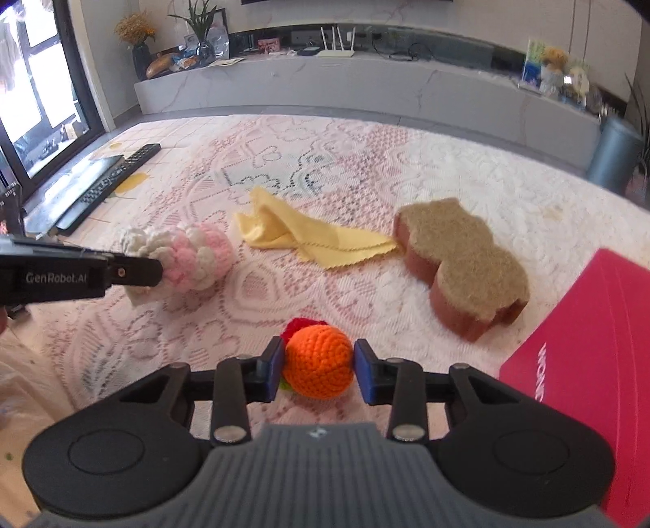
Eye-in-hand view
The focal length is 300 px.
How far into the scene is the orange crocheted ball at column 318, row 359, counting from the camera (millimetres)? Roughly is fine. Answer in JSON.

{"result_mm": 119}

How far into the scene is the black remote at column 110, row 185, counting from the camera (millimetres)? Roughly is fine. Answer in JSON.

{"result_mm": 359}

How far into the scene is the brown sponge at column 461, row 264, counting from the camera (millimetres)? Roughly is fine. Answer in JSON.

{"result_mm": 195}

